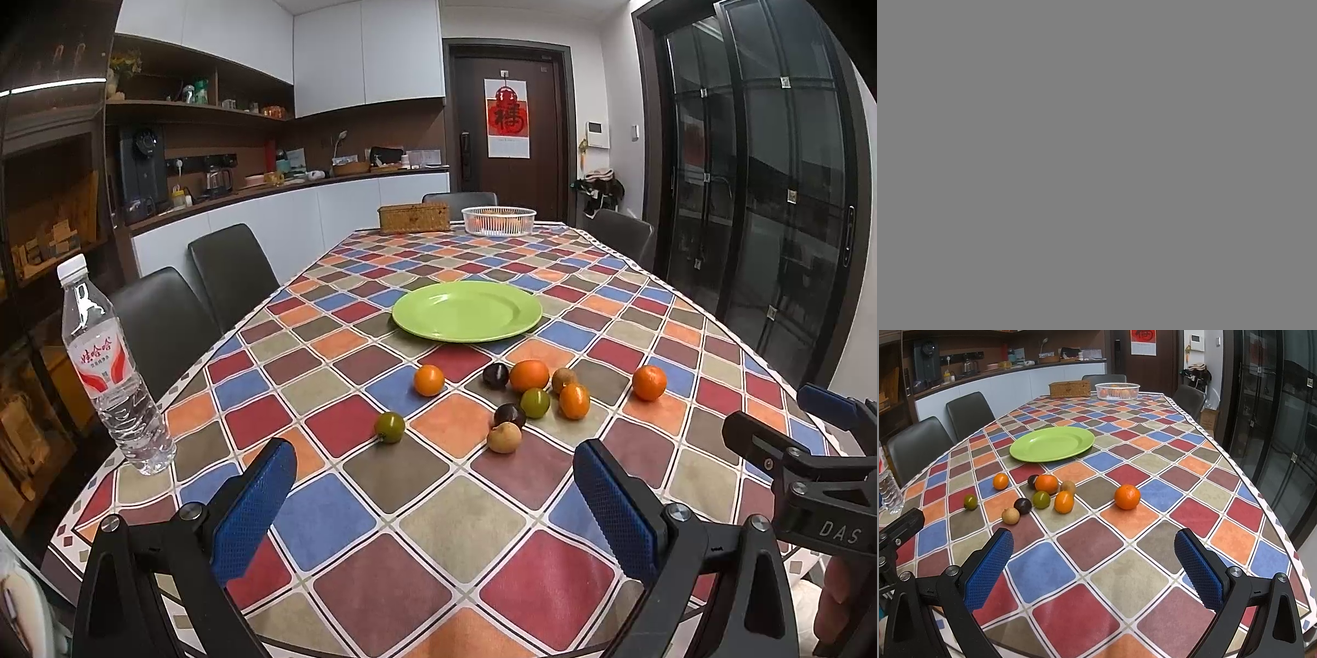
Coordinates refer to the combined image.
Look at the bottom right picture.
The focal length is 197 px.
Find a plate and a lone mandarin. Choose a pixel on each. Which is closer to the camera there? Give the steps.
Plate: pixel (1052, 443), depth ≈ 50.6 cm
Lone mandarin: pixel (1127, 496), depth ≈ 27.5 cm
Compare the depths: 27.5 < 50.6
Closer: lone mandarin
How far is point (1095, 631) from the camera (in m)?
0.14
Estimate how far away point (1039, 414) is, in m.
0.81
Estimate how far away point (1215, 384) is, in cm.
167.2
